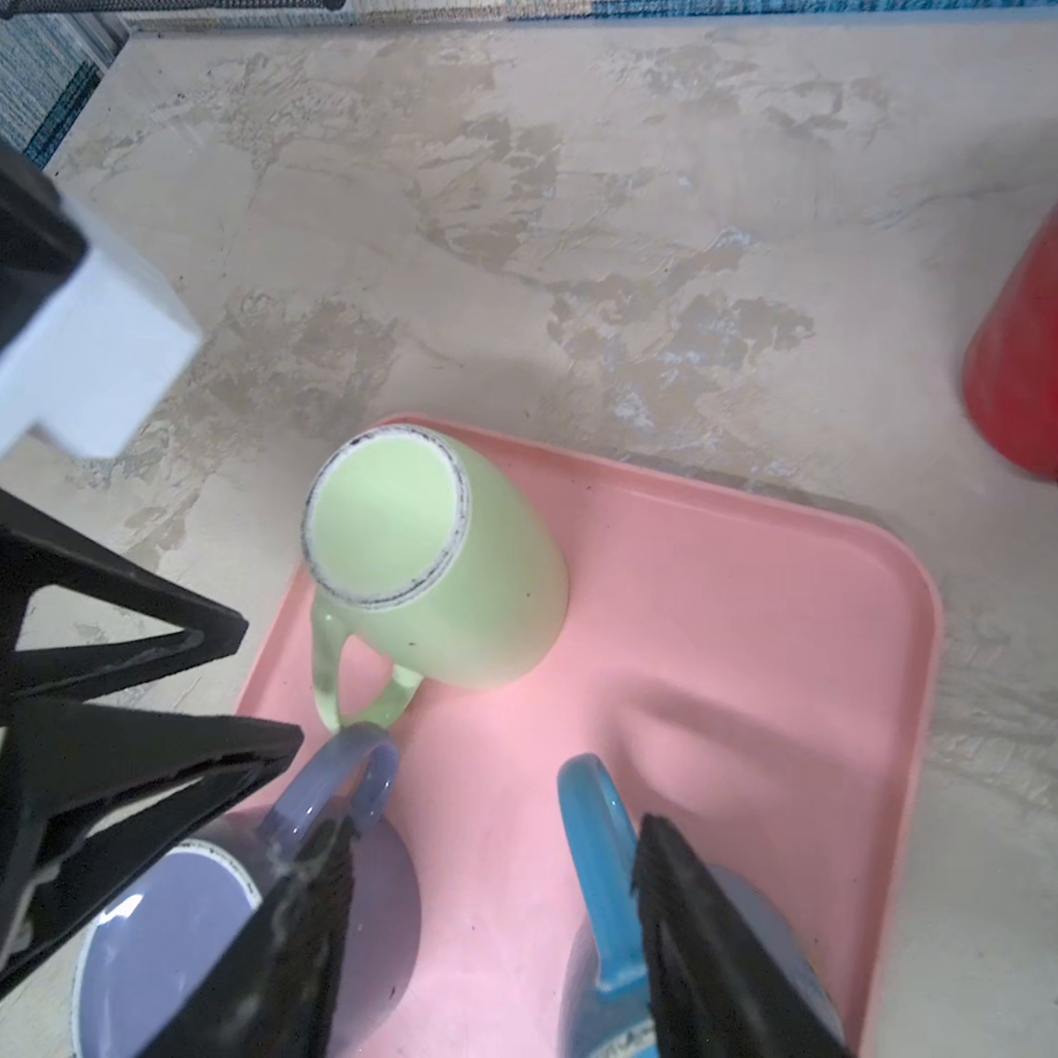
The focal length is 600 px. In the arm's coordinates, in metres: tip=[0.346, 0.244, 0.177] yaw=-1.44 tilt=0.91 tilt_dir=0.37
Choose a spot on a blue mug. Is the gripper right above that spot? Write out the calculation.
Blue mug: at (607, 964)
Spot straight below the gripper: (576, 829)
Error right in the picture ≈ 0.009 m
Error up in the picture ≈ -0.026 m
Picture right, in the arm's axes = (cos(yaw), sin(yaw)) = (cos(-1.44), sin(-1.44)) = (0.130, -0.991)
Picture up, in the arm's axes = (-sin(yaw), cos(yaw)) = (0.991, 0.130)
Move = error right · picture right + error up · picture up = 0.009 · (0.130, -0.991) + (-0.026) · (0.991, 0.130) = (-0.025, -0.012) m
Goal = tip + move = (0.346, 0.244) + (-0.025, -0.012) = (0.321, 0.232) m
Length of the move = √((-0.025)² + (-0.012)²) = 0.028 m
Lined up (within 0.02 m)? 0.028 ≥ 0.02, so no
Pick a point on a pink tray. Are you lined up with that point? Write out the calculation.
Pink tray: at (736, 670)
Spot straight below the gripper: (576, 829)
Error right in the picture ≈ 0.057 m
Error up in the picture ≈ 0.051 m
Picture right, in the arm's axes = (cos(yaw), sin(yaw)) = (cos(-1.44), sin(-1.44)) = (0.130, -0.991)
Picture up, in the arm's axes = (-sin(yaw), cos(yaw)) = (0.991, 0.130)
Move = error right · picture right + error up · picture up = 0.057 · (0.130, -0.991) + 0.051 · (0.991, 0.130) = (0.058, -0.050) m
Goal = tip + move = (0.346, 0.244) + (0.058, -0.050) = (0.404, 0.194) m
Length of the move = √(0.058² + (-0.050)²) = 0.077 m
Lined up (within 0.02 m)? 0.077 ≥ 0.02, so no
